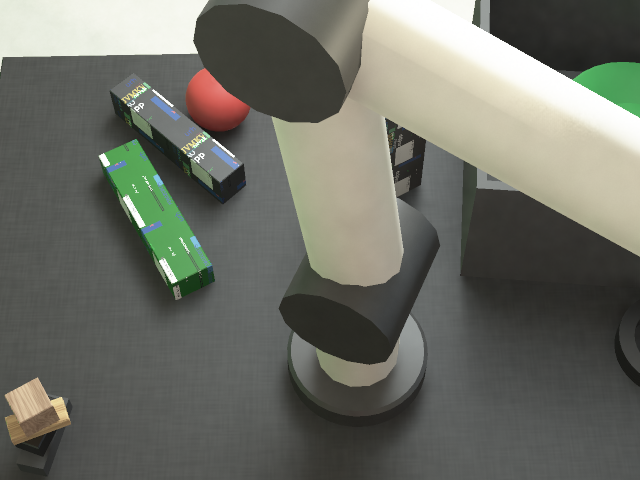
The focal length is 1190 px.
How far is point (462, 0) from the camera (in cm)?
272.4
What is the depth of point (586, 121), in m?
0.77
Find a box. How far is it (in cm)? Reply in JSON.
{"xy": [178, 138], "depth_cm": 132.0}
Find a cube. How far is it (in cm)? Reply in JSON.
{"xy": [32, 407], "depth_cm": 110.3}
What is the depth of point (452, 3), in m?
2.72
